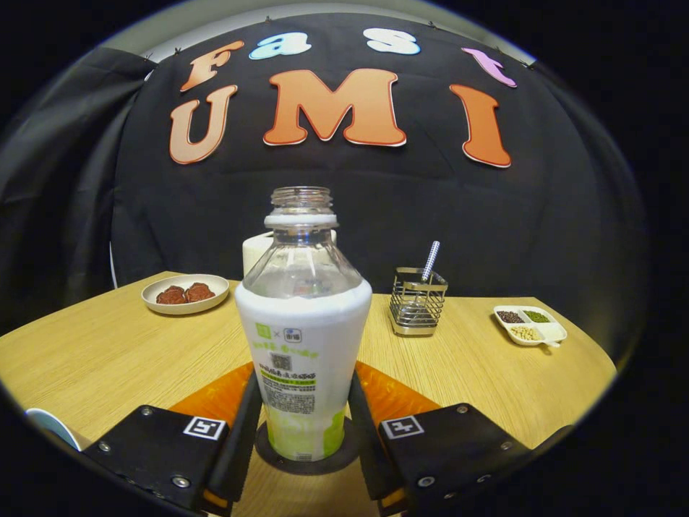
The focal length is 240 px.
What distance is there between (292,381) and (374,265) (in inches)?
18.33

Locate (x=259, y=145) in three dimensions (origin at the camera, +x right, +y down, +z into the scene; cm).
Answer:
(-19.9, -33.0, 50.6)

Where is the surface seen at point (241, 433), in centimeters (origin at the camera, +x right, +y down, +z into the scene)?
(-3.6, 7.8, 6.0)

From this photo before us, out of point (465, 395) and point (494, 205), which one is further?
point (494, 205)

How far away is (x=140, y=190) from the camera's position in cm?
59.2

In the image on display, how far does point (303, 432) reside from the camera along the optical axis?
0.318ft

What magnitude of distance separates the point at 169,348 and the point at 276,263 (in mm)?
268

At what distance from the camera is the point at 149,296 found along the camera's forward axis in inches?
13.82

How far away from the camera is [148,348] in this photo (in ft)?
0.68

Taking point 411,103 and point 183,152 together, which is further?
point 183,152

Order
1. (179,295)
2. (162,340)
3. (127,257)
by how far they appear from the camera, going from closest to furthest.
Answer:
1. (162,340)
2. (179,295)
3. (127,257)

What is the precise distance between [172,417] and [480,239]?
1.992 feet

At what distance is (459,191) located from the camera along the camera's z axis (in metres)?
0.48

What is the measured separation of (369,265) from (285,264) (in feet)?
1.52

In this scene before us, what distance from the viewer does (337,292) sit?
0.281 ft

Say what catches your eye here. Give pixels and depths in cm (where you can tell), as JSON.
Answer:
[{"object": "worktop", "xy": [112, 353]}, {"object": "bottle", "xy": [303, 337], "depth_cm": 7.9}]

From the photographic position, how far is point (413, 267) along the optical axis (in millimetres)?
534

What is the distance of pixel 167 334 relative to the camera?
0.820 ft
